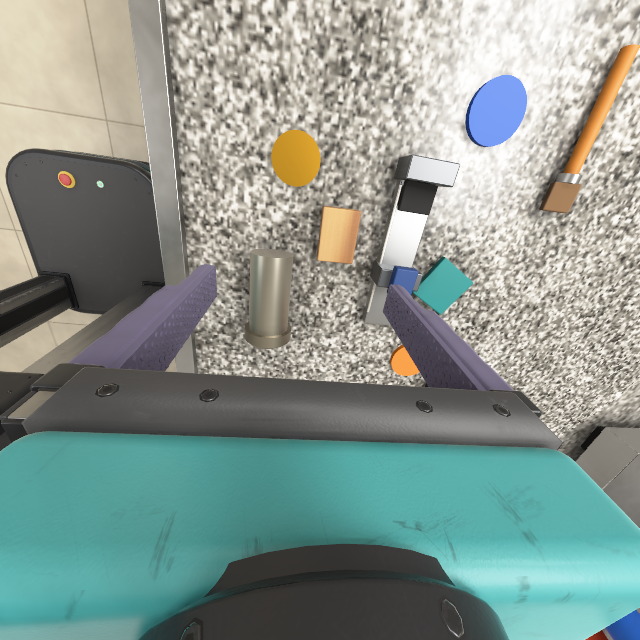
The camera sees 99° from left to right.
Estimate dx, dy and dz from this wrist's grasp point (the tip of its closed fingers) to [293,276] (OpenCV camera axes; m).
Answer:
(-0.028, -0.042, 0.197)

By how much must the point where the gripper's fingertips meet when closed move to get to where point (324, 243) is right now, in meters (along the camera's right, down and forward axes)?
(0.018, -0.080, 0.158)

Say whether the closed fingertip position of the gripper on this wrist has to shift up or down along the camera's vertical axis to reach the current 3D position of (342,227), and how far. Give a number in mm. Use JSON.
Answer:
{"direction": "up", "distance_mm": 99}

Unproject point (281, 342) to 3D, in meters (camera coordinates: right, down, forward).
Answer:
(-0.055, 0.032, 0.385)

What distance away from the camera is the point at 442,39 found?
292 millimetres

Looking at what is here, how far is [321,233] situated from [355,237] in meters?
0.046

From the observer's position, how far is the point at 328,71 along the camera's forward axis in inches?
11.72

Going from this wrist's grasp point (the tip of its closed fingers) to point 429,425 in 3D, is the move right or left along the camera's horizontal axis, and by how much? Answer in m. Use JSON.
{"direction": "right", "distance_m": 0.040}

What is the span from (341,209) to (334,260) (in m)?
0.066

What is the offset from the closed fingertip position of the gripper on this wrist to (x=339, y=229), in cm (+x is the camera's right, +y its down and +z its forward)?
(3.8, -9.6, 15.1)

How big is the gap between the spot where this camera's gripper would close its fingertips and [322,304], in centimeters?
22.2

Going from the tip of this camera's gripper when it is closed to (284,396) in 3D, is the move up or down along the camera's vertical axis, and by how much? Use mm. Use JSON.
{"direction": "down", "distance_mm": 43}

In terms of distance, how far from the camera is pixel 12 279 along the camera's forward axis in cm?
125.2

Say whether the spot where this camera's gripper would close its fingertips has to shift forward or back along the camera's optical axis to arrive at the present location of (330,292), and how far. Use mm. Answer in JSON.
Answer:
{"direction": "forward", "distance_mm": 213}

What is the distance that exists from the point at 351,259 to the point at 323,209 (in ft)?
0.249

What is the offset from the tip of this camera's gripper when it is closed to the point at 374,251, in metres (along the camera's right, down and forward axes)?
(0.091, -0.077, 0.188)

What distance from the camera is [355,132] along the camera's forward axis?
0.326 meters

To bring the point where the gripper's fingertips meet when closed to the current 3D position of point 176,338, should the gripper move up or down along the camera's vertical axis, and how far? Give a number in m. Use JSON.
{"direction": "down", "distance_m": 0.032}

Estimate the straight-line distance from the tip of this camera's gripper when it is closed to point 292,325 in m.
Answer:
0.240

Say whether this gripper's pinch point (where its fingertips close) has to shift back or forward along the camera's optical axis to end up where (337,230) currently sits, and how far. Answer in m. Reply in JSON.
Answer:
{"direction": "forward", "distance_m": 0.151}
